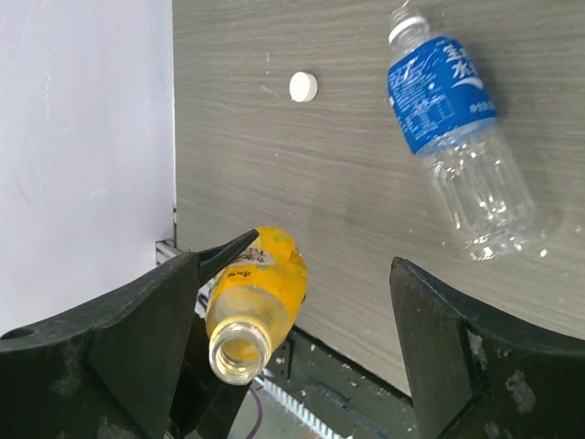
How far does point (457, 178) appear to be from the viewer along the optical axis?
28.4 cm

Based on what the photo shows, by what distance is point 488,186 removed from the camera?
0.271 meters

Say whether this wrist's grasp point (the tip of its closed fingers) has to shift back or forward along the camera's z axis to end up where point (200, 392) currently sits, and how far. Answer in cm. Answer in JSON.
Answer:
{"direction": "forward", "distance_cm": 10.3}

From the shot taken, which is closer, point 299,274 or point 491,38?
point 299,274

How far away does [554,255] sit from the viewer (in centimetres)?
29.2

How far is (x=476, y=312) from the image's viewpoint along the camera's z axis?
0.295 feet

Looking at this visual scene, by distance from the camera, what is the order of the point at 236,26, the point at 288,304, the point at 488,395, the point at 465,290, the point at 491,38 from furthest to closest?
the point at 236,26
the point at 465,290
the point at 491,38
the point at 288,304
the point at 488,395

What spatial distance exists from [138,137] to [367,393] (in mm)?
571

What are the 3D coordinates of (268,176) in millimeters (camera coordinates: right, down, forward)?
(-32, -56, 522)

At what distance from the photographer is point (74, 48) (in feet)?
2.011

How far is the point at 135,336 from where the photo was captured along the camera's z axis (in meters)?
0.096

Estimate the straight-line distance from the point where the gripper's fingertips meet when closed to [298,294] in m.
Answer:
0.110

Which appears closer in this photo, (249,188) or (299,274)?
(299,274)

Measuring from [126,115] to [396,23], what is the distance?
53.3 cm

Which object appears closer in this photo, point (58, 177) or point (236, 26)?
point (236, 26)

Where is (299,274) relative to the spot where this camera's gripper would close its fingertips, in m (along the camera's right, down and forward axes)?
(0.005, 0.020, 0.117)

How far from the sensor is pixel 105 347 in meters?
0.082

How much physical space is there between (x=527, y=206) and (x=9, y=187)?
0.684 m

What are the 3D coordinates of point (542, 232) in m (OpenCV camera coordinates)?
(0.183, 0.010, 0.284)

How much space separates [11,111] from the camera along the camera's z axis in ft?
1.906

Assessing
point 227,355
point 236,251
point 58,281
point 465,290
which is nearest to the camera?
point 227,355

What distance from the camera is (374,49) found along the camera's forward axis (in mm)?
377

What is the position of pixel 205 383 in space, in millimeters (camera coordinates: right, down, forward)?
(-57, 107, 256)

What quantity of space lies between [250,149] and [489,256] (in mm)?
353

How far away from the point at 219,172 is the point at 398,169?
1.025 ft

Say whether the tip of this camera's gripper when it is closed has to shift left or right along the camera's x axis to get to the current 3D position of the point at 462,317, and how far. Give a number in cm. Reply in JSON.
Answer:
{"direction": "right", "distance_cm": 3.7}

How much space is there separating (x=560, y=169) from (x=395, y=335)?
22.3cm
